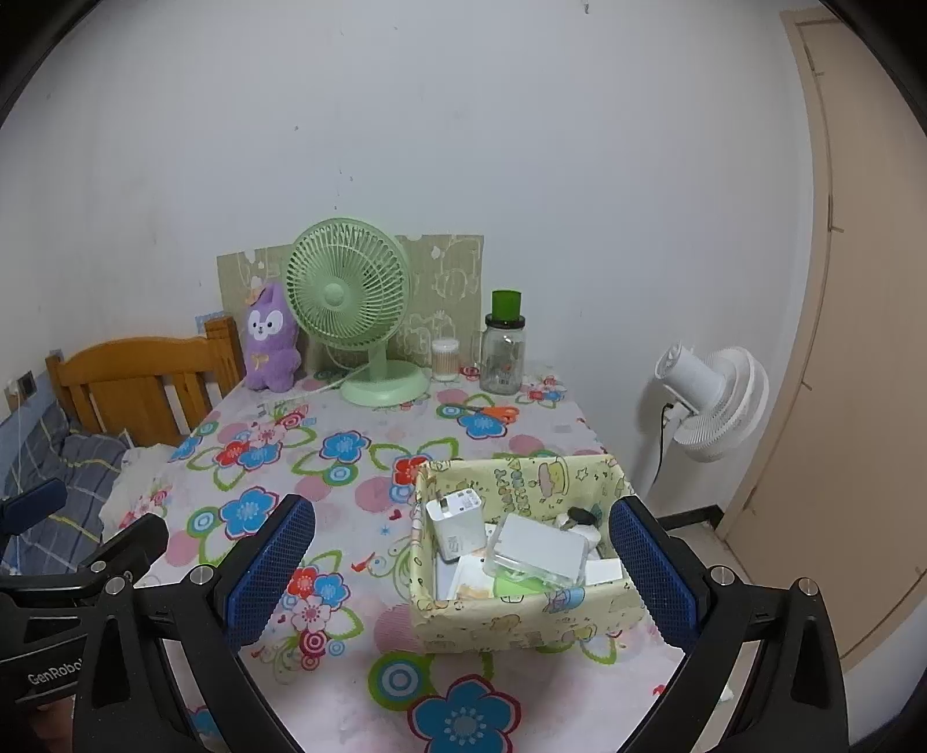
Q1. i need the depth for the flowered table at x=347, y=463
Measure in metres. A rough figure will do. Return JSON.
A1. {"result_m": 0.47}

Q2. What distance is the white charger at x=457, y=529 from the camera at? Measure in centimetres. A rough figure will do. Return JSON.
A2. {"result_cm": 29}

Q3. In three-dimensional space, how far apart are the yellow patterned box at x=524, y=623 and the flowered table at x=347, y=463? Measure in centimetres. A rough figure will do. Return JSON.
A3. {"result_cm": 34}

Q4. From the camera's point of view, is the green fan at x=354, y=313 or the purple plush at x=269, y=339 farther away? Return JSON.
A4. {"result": "purple plush"}

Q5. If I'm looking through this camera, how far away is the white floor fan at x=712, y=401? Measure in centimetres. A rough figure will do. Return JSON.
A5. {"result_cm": 64}

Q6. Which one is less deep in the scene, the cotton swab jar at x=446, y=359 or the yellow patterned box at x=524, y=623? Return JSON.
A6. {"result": "yellow patterned box"}

